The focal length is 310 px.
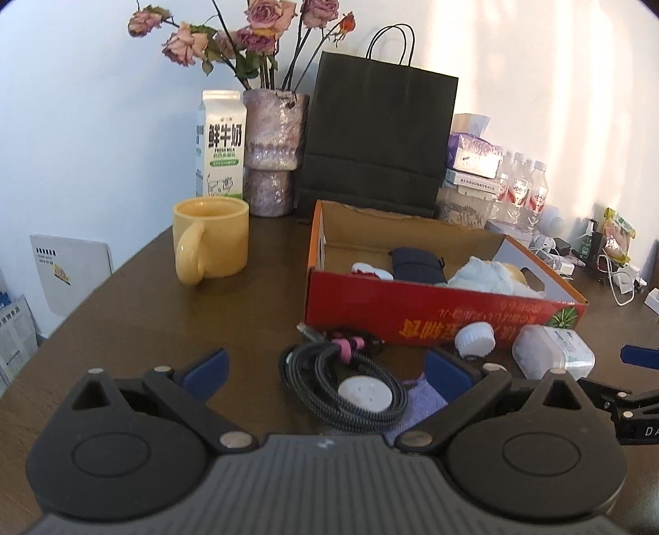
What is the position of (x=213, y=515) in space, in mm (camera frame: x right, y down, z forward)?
(-18, 39, 36)

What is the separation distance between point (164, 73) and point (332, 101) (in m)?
0.42

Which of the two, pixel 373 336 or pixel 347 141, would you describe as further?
pixel 347 141

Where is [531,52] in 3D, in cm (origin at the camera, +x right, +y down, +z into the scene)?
(49.8, -54.3, 47.5)

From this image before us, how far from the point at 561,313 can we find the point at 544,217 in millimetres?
483

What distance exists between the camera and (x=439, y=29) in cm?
48.0

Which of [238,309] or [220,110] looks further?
[220,110]

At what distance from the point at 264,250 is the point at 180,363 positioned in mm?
242

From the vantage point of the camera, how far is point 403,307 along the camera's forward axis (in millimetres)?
261

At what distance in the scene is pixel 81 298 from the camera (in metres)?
0.81

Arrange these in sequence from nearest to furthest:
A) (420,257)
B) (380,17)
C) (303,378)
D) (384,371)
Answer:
1. (303,378)
2. (384,371)
3. (420,257)
4. (380,17)

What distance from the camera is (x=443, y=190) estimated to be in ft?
1.79

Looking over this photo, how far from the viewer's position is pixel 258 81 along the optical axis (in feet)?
1.63

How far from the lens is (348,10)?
1.544 ft

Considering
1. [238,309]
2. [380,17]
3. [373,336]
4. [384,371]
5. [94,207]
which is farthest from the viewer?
[94,207]

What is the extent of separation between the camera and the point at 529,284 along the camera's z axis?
1.273 feet

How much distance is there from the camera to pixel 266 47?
14.87 inches

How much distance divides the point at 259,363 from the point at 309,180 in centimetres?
38.9

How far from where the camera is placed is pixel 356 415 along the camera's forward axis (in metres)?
0.18

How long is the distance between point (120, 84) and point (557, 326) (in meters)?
0.98

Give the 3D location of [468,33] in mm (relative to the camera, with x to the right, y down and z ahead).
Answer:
(317, -543, 478)

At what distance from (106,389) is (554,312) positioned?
37.2 centimetres

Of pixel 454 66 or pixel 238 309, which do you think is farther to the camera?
pixel 454 66
